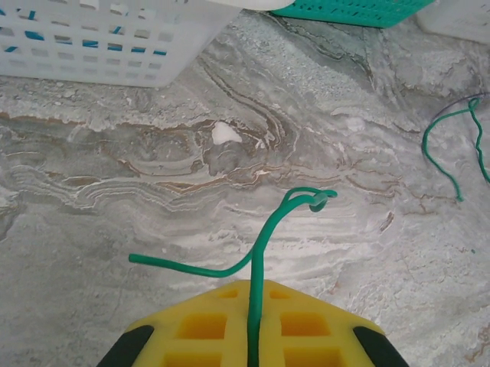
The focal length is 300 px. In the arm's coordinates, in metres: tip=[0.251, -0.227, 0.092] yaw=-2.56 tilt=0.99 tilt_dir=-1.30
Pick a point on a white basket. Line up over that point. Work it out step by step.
White basket: at (123, 42)
Going straight down, the gripper lands at: (190, 312)
Gap right in the picture ≈ -0.057 m
Gap up in the picture ≈ 0.109 m
Picture right, in the arm's axes = (cos(yaw), sin(yaw)) = (cos(-2.56), sin(-2.56)) = (-0.836, -0.549)
Picture up, in the arm's axes = (-sin(yaw), cos(yaw)) = (0.549, -0.836)
Move = gap right * picture right + gap up * picture up = -0.057 * (-0.836, -0.549) + 0.109 * (0.549, -0.836) = (0.107, -0.060) m
New position = tip + move = (0.251, -0.227) + (0.107, -0.060) = (0.358, -0.287) m
Length of the move = sqrt(0.107^2 + (-0.060)^2) = 0.123 m
Lined up before the move (within 0.02 m)? 0.123 >= 0.02, so no
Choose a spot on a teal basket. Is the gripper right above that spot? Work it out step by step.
Teal basket: at (371, 13)
Going straight down, the gripper lands at: (190, 312)
Gap right in the picture ≈ 0.158 m
Gap up in the picture ≈ 0.296 m
Picture right, in the arm's axes = (cos(yaw), sin(yaw)) = (cos(-2.56), sin(-2.56)) = (-0.836, -0.549)
Picture up, in the arm's axes = (-sin(yaw), cos(yaw)) = (0.549, -0.836)
Move = gap right * picture right + gap up * picture up = 0.158 * (-0.836, -0.549) + 0.296 * (0.549, -0.836) = (0.030, -0.334) m
New position = tip + move = (0.251, -0.227) + (0.030, -0.334) = (0.281, -0.561) m
Length of the move = sqrt(0.030^2 + (-0.334)^2) = 0.335 m
Lined up (within 0.02 m)? 0.335 >= 0.02, so no
